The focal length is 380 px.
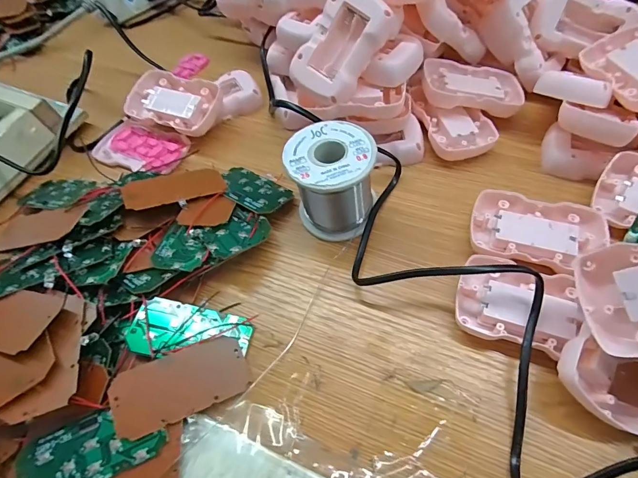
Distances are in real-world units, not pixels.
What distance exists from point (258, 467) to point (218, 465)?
0.022m

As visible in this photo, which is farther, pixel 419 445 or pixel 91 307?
pixel 91 307

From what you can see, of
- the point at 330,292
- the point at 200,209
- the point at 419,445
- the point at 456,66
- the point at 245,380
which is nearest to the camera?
the point at 419,445

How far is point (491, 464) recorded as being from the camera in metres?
0.199

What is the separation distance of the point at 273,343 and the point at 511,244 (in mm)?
174

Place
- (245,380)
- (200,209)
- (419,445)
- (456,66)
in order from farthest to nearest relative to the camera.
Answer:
(456,66) > (200,209) > (245,380) > (419,445)

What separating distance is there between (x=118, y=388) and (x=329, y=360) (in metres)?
0.123

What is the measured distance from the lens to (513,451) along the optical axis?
19.8cm

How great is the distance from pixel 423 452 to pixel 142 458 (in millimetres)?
156

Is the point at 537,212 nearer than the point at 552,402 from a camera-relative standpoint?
No

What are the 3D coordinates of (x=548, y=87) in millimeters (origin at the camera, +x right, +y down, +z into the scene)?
(181, -120, 283)

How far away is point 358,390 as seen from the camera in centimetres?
23.1

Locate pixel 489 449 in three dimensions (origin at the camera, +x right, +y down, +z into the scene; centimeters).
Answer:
(9.5, 11.7, 20.2)

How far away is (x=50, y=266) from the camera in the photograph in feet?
0.918

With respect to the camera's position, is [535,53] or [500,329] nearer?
[500,329]

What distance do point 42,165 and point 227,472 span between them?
333 mm

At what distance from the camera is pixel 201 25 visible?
538mm

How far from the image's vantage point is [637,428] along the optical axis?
18.5 centimetres

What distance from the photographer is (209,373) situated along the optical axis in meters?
0.242

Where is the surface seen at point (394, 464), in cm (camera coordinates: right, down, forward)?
(4.2, 12.4, 20.6)

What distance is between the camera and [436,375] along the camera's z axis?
0.228m

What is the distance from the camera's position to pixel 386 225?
0.291 meters

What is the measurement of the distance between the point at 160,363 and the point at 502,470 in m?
0.206
